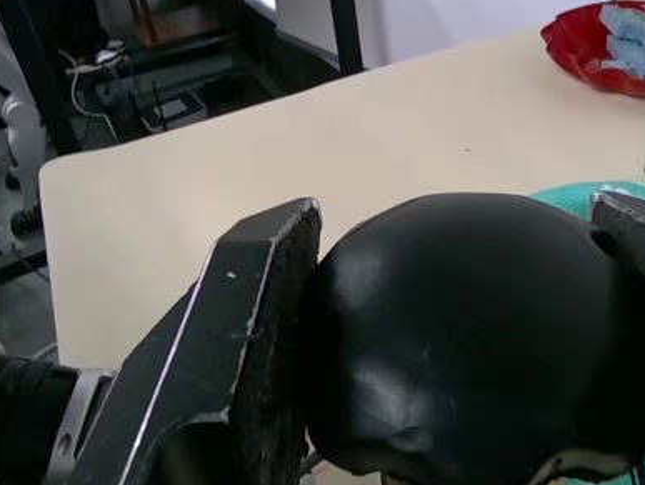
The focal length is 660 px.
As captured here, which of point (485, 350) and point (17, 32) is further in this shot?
point (17, 32)

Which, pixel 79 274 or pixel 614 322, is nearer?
pixel 614 322

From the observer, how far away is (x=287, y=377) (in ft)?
0.26

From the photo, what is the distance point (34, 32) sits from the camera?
1340 millimetres

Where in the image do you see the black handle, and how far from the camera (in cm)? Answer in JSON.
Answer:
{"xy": [462, 340], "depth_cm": 7.1}

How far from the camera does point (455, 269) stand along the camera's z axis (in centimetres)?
7.6

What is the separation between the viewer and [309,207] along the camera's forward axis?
9.7 cm

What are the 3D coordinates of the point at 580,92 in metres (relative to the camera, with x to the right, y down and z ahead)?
(0.293, -0.169, 0.703)

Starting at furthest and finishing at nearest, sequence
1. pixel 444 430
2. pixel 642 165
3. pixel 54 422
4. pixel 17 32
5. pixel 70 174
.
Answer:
1. pixel 17 32
2. pixel 70 174
3. pixel 642 165
4. pixel 54 422
5. pixel 444 430

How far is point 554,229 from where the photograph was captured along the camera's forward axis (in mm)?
80

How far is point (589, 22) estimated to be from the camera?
760 millimetres

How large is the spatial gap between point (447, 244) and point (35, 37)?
145.9 cm

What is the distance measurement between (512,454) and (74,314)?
54.0 cm

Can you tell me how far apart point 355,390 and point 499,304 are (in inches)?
0.73

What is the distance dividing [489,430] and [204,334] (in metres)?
0.03

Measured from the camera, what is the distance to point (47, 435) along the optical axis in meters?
0.34

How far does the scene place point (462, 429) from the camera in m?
0.07

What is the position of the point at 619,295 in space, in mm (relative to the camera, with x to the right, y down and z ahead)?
(35, 6, 74)
